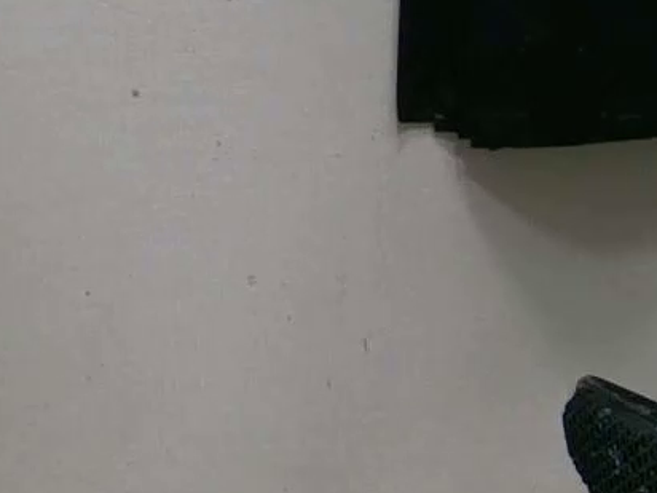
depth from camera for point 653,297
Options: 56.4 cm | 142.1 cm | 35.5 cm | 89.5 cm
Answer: 56.4 cm
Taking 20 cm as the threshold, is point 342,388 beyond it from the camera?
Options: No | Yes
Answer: Yes
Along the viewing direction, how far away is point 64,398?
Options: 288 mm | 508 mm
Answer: 508 mm
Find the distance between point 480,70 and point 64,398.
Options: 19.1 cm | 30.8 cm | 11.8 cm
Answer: 30.8 cm
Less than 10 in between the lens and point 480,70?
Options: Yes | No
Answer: No
